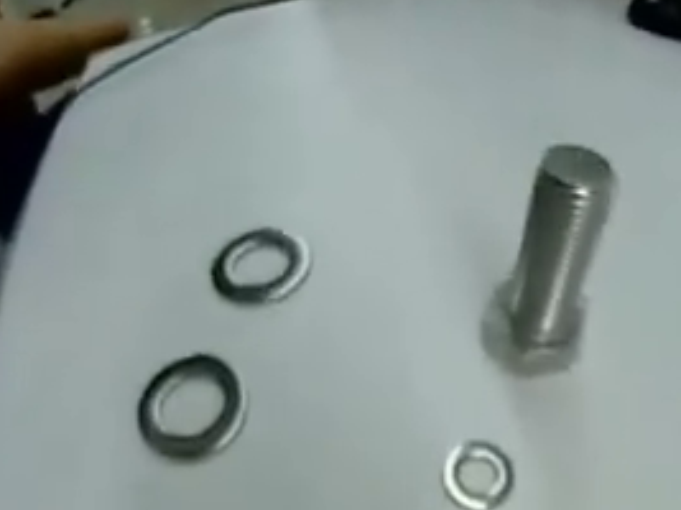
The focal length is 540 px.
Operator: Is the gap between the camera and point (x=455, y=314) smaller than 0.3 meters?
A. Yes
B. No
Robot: A
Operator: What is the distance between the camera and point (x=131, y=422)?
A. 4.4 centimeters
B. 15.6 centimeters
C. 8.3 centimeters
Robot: B
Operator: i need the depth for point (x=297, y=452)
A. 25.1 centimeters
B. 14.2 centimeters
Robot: B
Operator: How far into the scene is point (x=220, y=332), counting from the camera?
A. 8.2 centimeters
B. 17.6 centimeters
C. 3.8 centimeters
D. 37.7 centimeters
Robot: B
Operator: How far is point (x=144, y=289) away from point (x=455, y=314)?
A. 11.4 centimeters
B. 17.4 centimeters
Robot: A
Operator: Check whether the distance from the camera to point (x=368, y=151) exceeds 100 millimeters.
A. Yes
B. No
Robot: A
